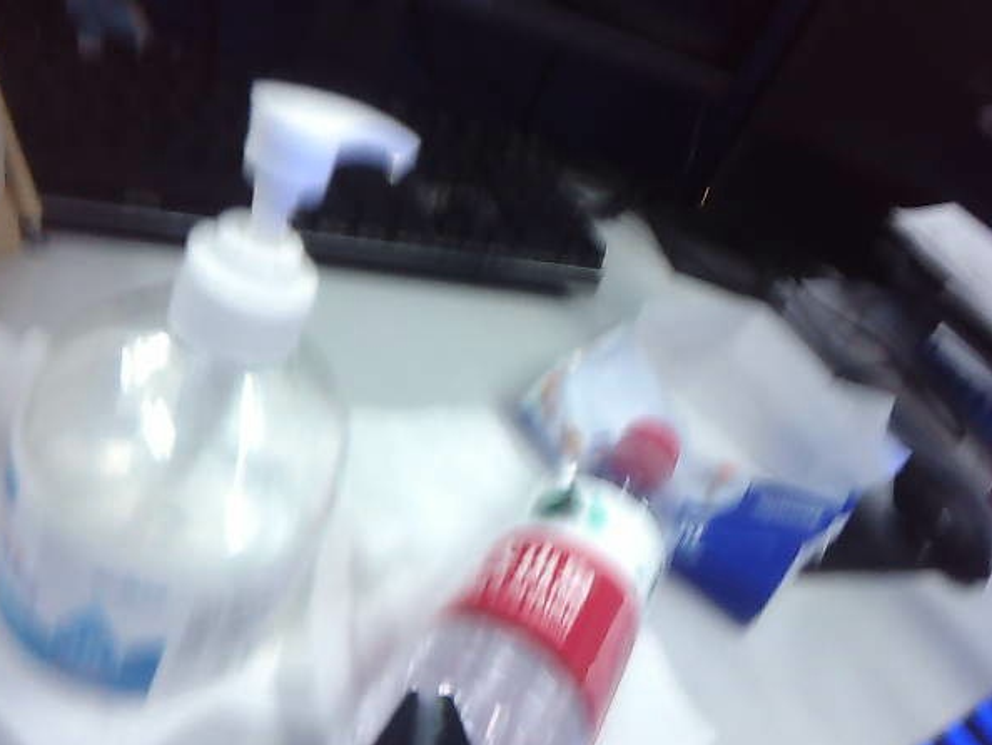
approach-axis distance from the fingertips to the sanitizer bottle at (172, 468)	0.08 m.
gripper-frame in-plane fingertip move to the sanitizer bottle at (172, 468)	0.07 m to the left and 0.02 m down.
